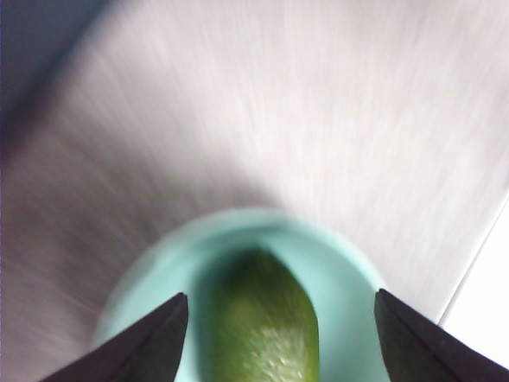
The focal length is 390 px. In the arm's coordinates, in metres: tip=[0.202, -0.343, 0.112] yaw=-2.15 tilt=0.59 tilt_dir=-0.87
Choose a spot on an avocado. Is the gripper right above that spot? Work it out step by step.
Avocado: pixel (264, 346)
Going straight down, the gripper lands at: (267, 299)
Error right in the image: about -0.001 m
Error up in the image: about -0.019 m
Image right, in the arm's axes = (cos(yaw), sin(yaw)) = (cos(-2.15), sin(-2.15)) = (-0.547, -0.837)
Image up, in the arm's axes = (-sin(yaw), cos(yaw)) = (0.837, -0.547)
Move = error right * image right + error up * image up = -0.001 * (-0.547, -0.837) + (-0.019) * (0.837, -0.547) = (-0.015, 0.011) m
New position = tip + move = (0.202, -0.343) + (-0.015, 0.011) = (0.187, -0.332) m
Distance to move = sqrt((-0.015)^2 + 0.011^2) = 0.019 m
Lined up (within 0.02 m)? 0.019 < 0.02, so yes
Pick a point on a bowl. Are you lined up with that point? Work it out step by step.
Bowl: pixel (346, 286)
Going straight down, the gripper lands at: (267, 299)
Error right in the image: about 0.039 m
Error up in the image: about 0.005 m
Image right, in the arm's axes = (cos(yaw), sin(yaw)) = (cos(-2.15), sin(-2.15)) = (-0.547, -0.837)
Image up, in the arm's axes = (-sin(yaw), cos(yaw)) = (0.837, -0.547)
Move = error right * image right + error up * image up = 0.039 * (-0.547, -0.837) + 0.005 * (0.837, -0.547) = (-0.017, -0.035) m
New position = tip + move = (0.202, -0.343) + (-0.017, -0.035) = (0.185, -0.378) m
Distance to move = sqrt((-0.017)^2 + (-0.035)^2) = 0.039 m
Lined up (within 0.02 m)? 0.039 >= 0.02, so no
